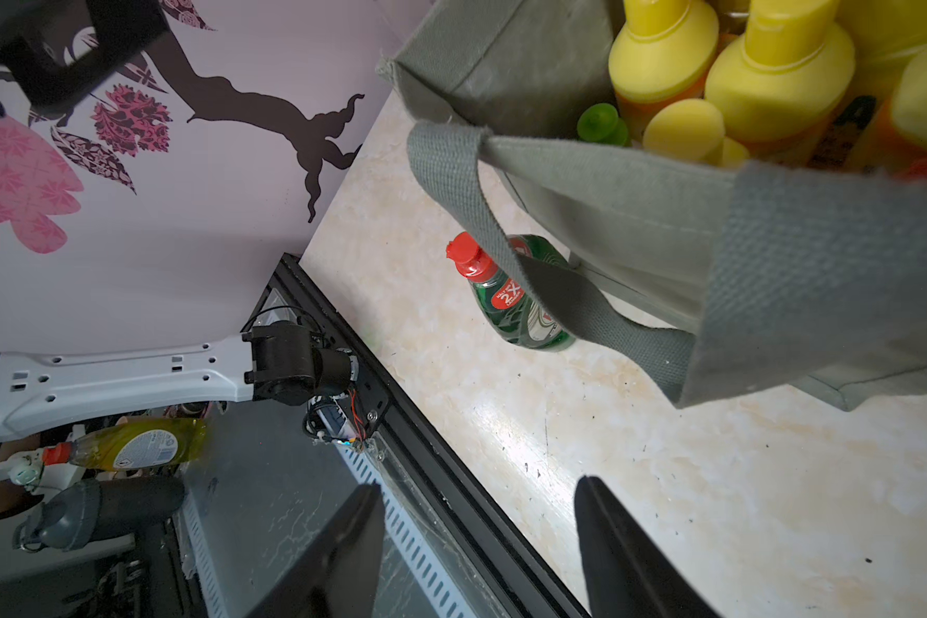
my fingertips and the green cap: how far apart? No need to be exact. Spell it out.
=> twenty centimetres
